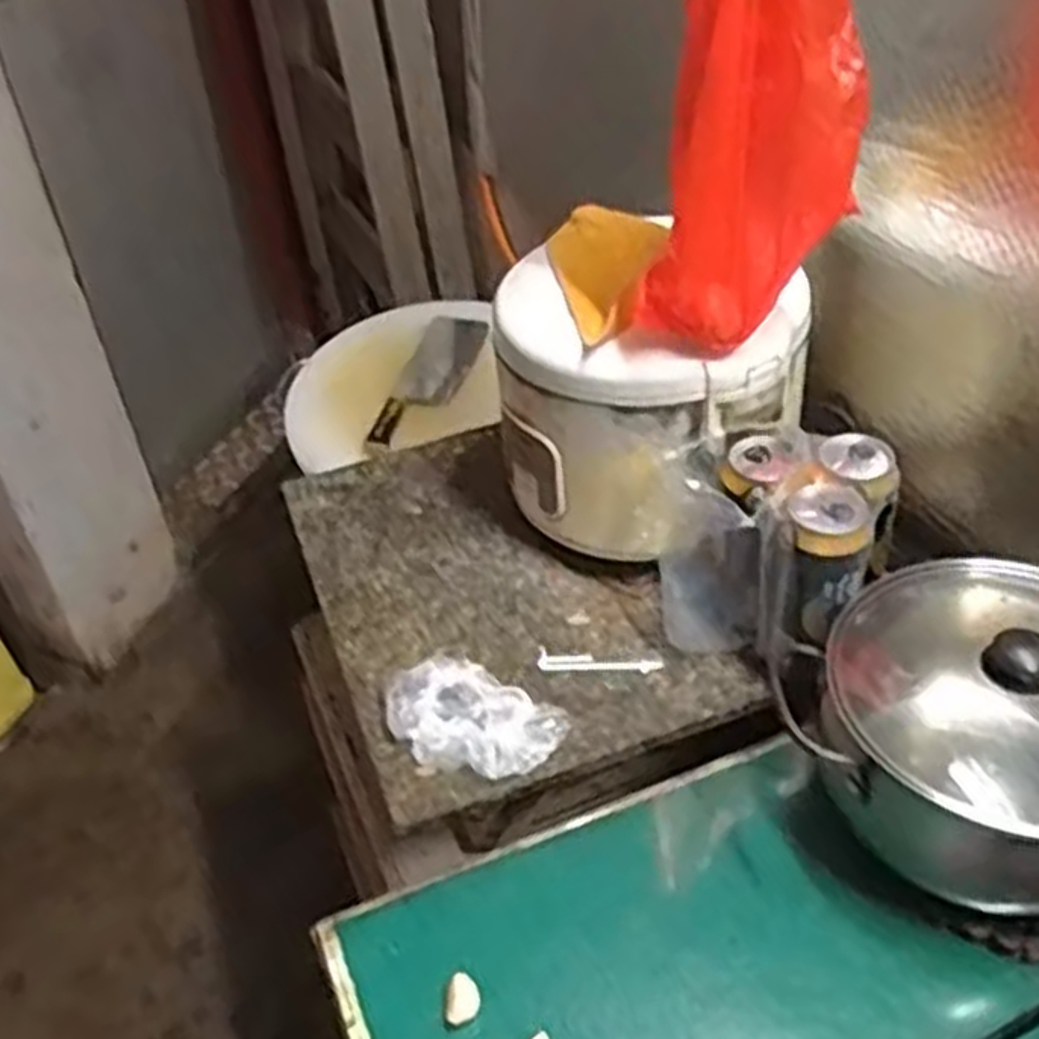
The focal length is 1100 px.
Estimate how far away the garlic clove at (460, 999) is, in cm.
68.3
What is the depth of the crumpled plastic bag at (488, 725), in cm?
87.3
